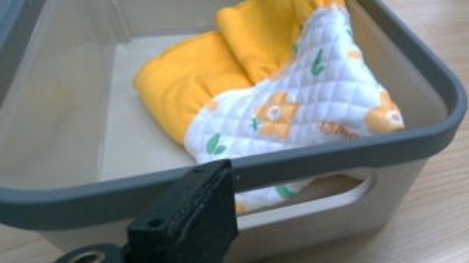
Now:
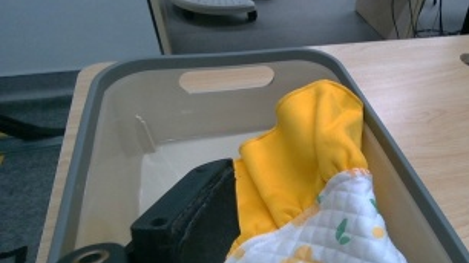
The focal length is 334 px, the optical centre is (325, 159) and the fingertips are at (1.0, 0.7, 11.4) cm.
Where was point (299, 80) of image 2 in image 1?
out of view
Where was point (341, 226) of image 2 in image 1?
[316, 59]
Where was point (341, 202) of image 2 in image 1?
[316, 38]
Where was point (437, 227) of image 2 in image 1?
[414, 53]
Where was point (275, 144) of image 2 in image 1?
[252, 12]
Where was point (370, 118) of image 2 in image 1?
out of view
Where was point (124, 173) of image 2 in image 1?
[96, 57]
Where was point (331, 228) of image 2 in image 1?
[307, 67]
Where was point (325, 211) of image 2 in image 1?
[302, 56]
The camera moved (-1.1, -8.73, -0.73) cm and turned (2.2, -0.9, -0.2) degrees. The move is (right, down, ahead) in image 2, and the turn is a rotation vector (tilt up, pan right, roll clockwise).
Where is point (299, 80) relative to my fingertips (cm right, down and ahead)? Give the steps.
In image 1: out of view, so can't triangulate
Estimated depth ~ 32.0 cm
Right of the camera = (x - centre x) * depth / focal length = (299 - 325) * 32.0 / 334 = -2.5 cm
Down from the camera = (y - centre y) * depth / focal length = (80 - 159) * 32.0 / 334 = -7.6 cm
Offset = (right, down, depth) - fingertips = (-2.5, -7.6, 32.0) - (1.0, 0.7, 11.4) = (-3.5, -8.3, 20.6) cm
Between the fingers? no
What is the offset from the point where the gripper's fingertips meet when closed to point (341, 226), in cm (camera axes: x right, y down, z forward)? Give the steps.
In image 1: (316, 59)
Lens distortion: small
With the camera's turn undone = (316, 59) rotated by (-2.2, 0.9, 0.2) degrees = (322, 73)
Parallax in y = 73 - 226 = -153 px
Pixels from centre = 73 - 159 = -86 px
Depth = (focal length * move down - pixels from centre * move ahead) / parallax = (334 * (-8.73) - (-86) * (-0.73)) / (-153) = (-2915.82 - 62.78) / (-153) = -2978.6 / (-153) = 19.5 cm
Right of the camera = (x - centre x) * depth / focal length = (341 - 325) * 19.5 / 334 = 0.9 cm
Down from the camera = (y - centre y) * depth / focal length = (226 - 159) * 19.5 / 334 = 3.9 cm
Offset = (right, down, depth) - fingertips = (0.9, 3.9, 19.5) - (1.0, 0.7, 11.4) = (-0.1, 3.2, 8.1) cm
Between the fingers? no
